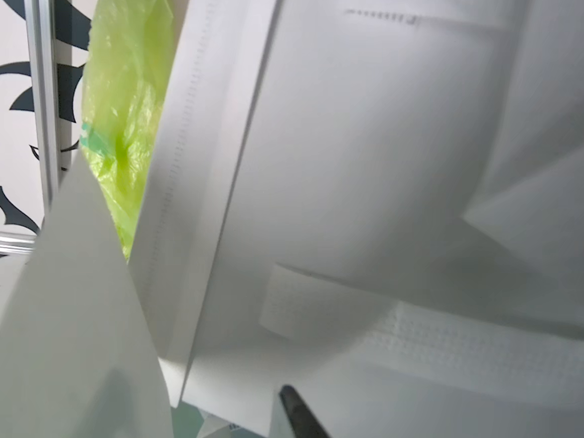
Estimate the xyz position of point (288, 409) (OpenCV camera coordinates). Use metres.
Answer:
(-0.002, 0.041, 0.083)

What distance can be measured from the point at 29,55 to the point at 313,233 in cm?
50.2

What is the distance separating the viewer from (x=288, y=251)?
122mm

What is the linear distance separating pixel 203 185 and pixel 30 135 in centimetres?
53.5

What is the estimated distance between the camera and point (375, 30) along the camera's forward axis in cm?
10.7

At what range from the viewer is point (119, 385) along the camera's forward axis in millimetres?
77

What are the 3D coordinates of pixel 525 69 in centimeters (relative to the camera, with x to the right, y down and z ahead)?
(6.1, -3.9, 11.1)

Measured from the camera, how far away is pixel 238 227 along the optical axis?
0.119 metres

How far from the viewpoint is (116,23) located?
0.490ft

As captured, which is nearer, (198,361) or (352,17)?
(352,17)

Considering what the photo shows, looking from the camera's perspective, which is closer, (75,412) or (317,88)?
(75,412)

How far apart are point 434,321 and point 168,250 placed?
3.72 inches

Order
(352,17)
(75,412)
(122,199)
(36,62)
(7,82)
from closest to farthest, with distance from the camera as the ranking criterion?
1. (75,412)
2. (352,17)
3. (122,199)
4. (36,62)
5. (7,82)

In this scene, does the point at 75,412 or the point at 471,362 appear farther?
the point at 471,362

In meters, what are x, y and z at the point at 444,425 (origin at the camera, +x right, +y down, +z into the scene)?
(0.050, 0.067, 0.139)

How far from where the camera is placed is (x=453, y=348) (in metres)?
0.130

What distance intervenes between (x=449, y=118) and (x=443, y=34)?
0.072ft

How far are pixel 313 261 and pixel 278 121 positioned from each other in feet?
0.152

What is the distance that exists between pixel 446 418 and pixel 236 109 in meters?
0.124

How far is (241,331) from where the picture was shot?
12.8 centimetres

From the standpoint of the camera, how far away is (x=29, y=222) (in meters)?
0.580

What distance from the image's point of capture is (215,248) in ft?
0.396

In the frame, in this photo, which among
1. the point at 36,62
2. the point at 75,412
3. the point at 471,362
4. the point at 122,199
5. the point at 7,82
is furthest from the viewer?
the point at 7,82
